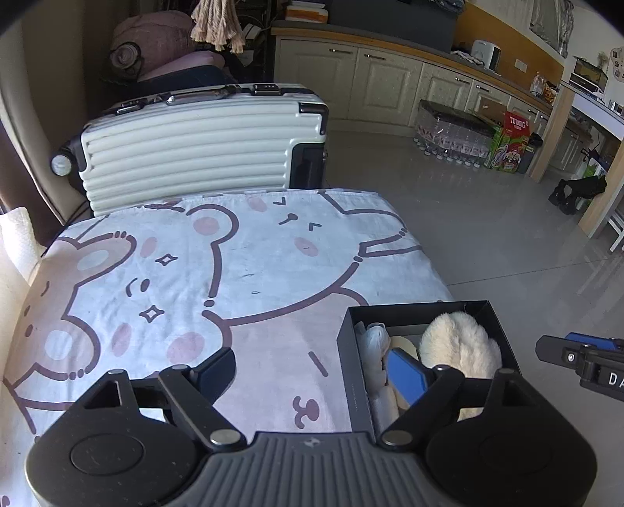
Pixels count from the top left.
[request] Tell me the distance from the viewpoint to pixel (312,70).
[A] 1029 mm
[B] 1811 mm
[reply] [A] 1029 mm
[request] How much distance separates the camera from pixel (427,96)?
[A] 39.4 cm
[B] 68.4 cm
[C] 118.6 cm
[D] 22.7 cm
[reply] [C] 118.6 cm
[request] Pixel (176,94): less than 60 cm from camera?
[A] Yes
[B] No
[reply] [A] Yes
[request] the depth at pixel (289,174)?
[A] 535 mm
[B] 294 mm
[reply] [A] 535 mm
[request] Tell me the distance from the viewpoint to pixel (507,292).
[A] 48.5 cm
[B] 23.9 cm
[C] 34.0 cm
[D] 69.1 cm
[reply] [D] 69.1 cm
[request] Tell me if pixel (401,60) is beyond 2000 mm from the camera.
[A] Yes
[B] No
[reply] [B] No
